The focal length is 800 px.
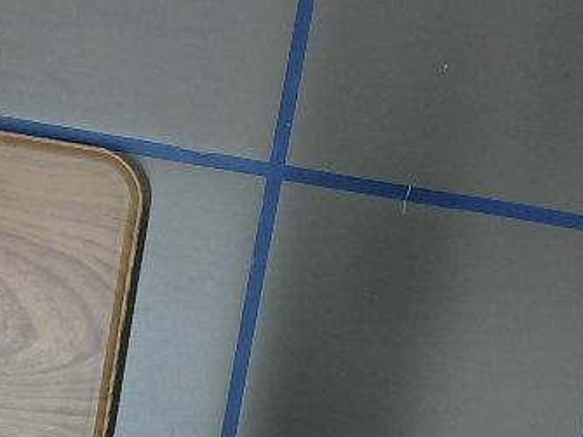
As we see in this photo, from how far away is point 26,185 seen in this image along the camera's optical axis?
51.8 centimetres

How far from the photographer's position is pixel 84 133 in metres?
0.52

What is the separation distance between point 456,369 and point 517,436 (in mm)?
63

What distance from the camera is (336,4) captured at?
0.53 m

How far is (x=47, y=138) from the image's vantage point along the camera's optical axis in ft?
1.71

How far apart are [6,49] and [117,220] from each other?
130 millimetres

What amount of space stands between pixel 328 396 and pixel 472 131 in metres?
0.20

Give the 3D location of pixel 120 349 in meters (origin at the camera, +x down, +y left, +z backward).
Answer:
(0.087, 0.114, -0.527)

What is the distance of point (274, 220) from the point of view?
1.748 ft

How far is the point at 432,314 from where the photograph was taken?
54.3 centimetres

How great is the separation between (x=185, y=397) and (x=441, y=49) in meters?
0.28

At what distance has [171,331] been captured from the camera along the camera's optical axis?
53.0 centimetres

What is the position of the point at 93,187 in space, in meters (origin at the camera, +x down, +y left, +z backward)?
(-0.021, 0.130, -0.521)

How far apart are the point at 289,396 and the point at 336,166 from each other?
157 mm

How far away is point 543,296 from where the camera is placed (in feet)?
1.80

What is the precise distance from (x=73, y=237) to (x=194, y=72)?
13.3 centimetres

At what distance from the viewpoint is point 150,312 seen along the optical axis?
52.9cm

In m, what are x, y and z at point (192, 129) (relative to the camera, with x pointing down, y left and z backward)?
(-0.058, 0.065, -0.527)
